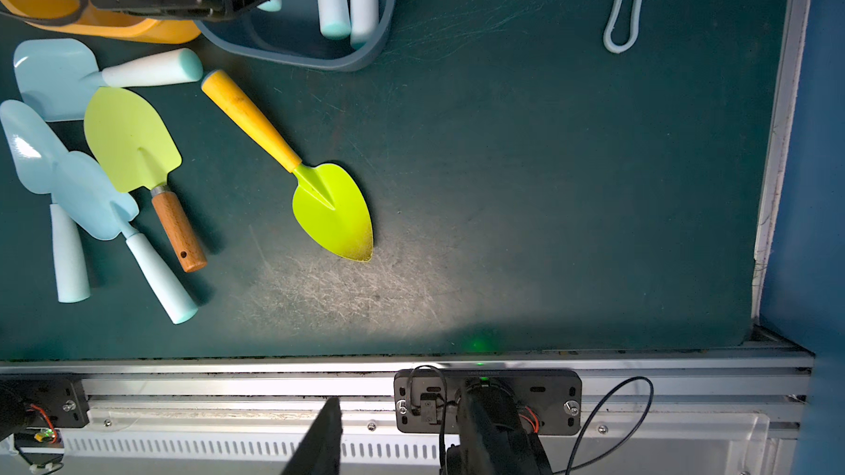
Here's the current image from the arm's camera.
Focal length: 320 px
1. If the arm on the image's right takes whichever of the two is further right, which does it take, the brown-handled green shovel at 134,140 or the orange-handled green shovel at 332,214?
the orange-handled green shovel
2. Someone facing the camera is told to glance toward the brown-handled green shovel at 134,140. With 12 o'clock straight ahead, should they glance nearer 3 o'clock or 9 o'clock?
3 o'clock
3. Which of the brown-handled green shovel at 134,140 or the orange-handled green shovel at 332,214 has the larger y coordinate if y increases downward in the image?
the orange-handled green shovel
